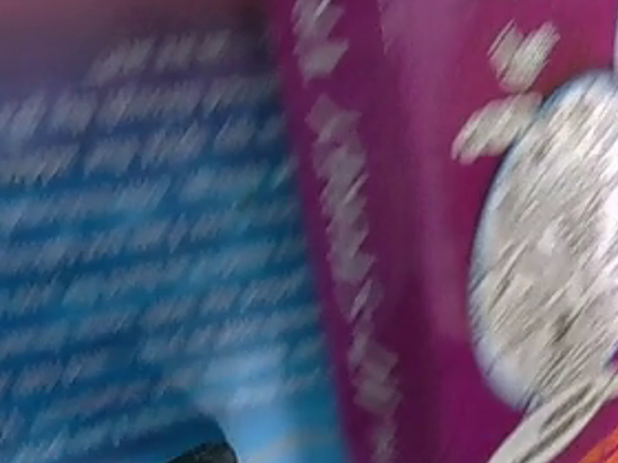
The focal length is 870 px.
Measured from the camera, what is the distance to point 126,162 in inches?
5.21

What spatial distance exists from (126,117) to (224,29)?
0.02 m

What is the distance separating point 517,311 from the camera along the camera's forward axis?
0.409ft

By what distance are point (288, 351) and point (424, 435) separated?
3.3 centimetres

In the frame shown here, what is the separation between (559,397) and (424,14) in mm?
65

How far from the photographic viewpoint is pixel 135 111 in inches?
5.16

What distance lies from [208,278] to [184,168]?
0.02 metres

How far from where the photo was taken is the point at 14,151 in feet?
0.42

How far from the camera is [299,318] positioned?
0.15 metres

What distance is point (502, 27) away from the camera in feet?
0.37

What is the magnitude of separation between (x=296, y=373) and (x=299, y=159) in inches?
1.64

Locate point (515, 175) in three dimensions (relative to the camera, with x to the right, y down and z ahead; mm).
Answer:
(29, -8, 119)

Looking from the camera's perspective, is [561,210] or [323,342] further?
[323,342]

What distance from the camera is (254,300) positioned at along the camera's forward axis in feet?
0.47

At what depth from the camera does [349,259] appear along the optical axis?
0.12 metres

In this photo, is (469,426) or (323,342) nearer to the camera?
(469,426)

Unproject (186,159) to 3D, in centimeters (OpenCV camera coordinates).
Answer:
(-1.8, -1.0, 13.5)

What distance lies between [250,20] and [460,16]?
3.5 cm

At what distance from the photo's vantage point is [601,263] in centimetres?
13.4

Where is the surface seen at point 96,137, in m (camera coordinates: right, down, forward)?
(-0.029, -0.013, 0.130)
